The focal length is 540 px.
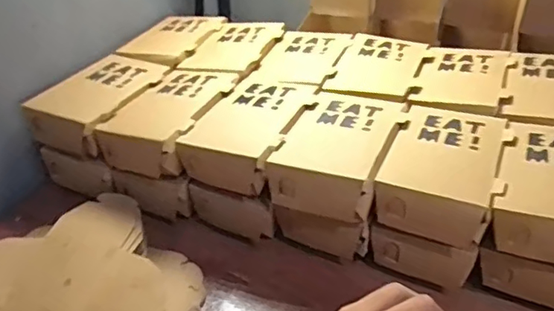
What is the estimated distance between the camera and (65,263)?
48.5cm

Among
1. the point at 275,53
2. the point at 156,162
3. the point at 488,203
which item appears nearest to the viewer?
the point at 488,203

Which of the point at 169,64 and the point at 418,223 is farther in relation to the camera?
the point at 169,64

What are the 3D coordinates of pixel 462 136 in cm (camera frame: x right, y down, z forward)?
(17.0, -1.7, 49.5)

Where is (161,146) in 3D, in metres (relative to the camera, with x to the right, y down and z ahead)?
(-0.107, -0.008, 0.503)

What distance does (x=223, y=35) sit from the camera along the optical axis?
27.75 inches

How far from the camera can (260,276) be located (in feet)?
1.766

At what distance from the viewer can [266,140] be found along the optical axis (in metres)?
0.490

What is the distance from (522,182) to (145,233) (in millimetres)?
345

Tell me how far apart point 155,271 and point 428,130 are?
0.280 meters

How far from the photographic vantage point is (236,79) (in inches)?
23.37

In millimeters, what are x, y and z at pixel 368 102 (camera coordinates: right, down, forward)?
(94, -54, 548)

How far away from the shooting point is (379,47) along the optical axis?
2.129 ft

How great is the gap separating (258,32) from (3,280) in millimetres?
412

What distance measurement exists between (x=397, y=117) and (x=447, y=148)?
62mm

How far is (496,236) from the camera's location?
1.403ft

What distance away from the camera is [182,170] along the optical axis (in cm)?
52.8

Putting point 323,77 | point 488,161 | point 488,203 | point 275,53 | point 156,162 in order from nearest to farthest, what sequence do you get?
point 488,203 → point 488,161 → point 156,162 → point 323,77 → point 275,53

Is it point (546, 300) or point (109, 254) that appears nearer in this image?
point (546, 300)

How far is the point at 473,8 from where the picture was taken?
0.741m

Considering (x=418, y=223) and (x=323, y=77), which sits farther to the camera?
(x=323, y=77)

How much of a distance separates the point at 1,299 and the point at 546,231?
0.445m
